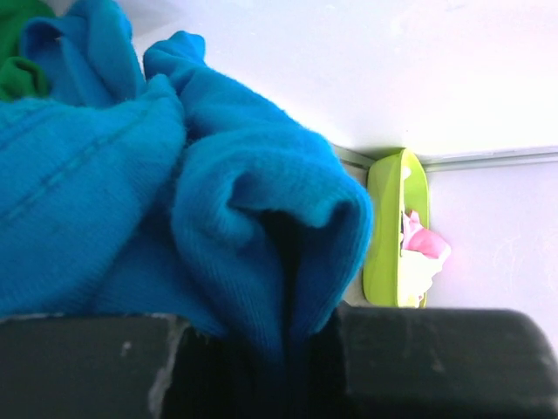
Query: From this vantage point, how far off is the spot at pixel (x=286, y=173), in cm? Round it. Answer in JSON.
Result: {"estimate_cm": 7}
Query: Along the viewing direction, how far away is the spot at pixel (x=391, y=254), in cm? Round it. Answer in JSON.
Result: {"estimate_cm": 65}
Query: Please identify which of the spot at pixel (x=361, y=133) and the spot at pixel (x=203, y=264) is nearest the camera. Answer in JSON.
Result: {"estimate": "spot at pixel (x=203, y=264)"}
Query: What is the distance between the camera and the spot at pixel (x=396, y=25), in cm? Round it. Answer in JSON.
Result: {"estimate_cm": 23}
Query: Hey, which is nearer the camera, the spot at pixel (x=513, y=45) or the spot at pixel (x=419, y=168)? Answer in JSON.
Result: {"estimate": "spot at pixel (x=513, y=45)"}
